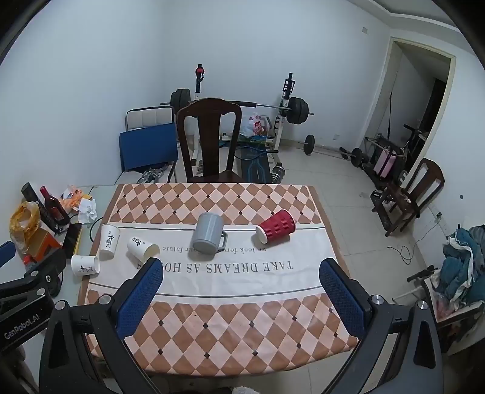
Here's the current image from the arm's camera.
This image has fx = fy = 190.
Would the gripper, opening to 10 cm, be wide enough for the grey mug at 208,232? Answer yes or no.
yes

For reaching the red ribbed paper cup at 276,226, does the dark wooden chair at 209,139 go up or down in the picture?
down

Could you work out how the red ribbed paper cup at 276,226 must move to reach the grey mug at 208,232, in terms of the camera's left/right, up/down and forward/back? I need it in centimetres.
left by 19.7; down by 1.1; back by 5.2

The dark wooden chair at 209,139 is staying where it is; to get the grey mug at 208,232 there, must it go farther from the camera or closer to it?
farther

